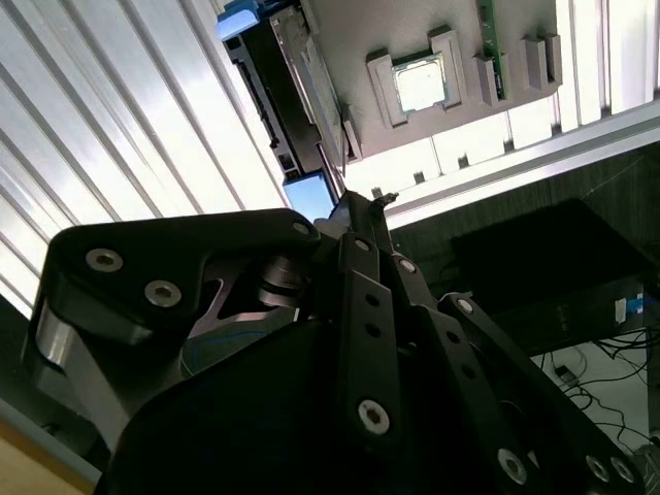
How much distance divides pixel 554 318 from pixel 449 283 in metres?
0.437

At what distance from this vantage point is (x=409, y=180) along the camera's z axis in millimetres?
367

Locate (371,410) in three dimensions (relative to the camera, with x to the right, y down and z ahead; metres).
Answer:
(0.007, 0.027, 0.066)

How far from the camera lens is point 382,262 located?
0.129 meters

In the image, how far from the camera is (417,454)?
0.225ft

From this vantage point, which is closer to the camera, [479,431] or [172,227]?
[479,431]

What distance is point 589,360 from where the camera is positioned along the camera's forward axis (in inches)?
62.84

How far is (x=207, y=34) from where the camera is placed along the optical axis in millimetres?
302

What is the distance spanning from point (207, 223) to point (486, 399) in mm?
71

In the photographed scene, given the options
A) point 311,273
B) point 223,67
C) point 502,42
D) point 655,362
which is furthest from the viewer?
point 655,362

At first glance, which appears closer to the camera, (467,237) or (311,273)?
(311,273)

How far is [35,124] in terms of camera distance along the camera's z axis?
1.110 feet

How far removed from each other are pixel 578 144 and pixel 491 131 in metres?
0.078

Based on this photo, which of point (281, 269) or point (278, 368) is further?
point (281, 269)

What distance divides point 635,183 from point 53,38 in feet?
4.843

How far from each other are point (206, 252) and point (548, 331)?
1178 millimetres

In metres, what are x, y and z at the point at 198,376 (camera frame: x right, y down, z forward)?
(-0.021, 0.021, 0.066)

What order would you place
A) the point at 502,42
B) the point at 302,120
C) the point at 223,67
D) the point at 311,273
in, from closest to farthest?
the point at 311,273, the point at 302,120, the point at 502,42, the point at 223,67

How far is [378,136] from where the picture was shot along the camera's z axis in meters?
0.335

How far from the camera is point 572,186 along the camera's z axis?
4.074ft

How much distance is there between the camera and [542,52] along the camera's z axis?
0.279m

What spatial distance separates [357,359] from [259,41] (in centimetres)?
14.1

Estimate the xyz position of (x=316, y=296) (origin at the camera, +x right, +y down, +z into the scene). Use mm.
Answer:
(-3, 13, 106)
